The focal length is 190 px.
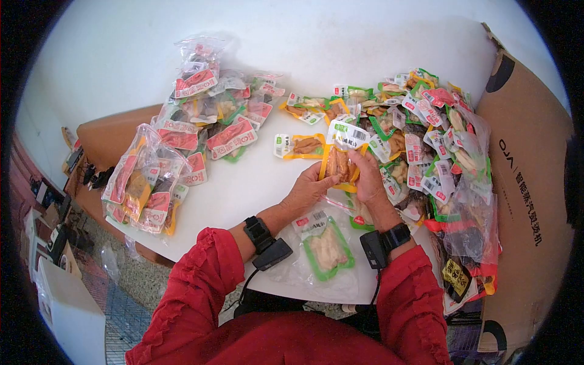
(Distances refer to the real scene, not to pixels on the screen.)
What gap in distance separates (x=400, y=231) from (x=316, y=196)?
0.17 m

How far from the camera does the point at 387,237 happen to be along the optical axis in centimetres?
29.0

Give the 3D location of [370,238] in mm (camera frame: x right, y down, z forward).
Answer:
(131, 97, 296)

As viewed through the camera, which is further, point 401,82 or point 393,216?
point 401,82

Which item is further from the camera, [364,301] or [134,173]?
[134,173]

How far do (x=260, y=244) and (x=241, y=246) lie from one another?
34 millimetres

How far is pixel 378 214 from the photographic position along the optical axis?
1.026 ft

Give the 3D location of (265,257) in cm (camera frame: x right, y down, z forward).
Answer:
(-5.1, 13.2, 30.6)

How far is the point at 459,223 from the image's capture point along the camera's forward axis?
26.5cm

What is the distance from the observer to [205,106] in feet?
1.48

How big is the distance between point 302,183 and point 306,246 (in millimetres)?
118

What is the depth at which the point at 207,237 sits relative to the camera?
0.28m

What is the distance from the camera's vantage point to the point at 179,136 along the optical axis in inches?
16.90

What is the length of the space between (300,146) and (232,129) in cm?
19.3

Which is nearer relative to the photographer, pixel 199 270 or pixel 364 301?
pixel 199 270

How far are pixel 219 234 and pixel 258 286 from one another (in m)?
0.12

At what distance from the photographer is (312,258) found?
1.060 feet

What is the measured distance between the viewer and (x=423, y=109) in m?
0.36

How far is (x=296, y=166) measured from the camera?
448mm

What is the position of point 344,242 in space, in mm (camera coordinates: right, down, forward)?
(94, 116, 338)

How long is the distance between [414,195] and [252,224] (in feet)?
1.20

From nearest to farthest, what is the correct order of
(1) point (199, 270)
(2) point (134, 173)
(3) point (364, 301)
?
1. (1) point (199, 270)
2. (3) point (364, 301)
3. (2) point (134, 173)

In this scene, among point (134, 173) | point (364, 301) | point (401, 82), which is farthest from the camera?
point (401, 82)
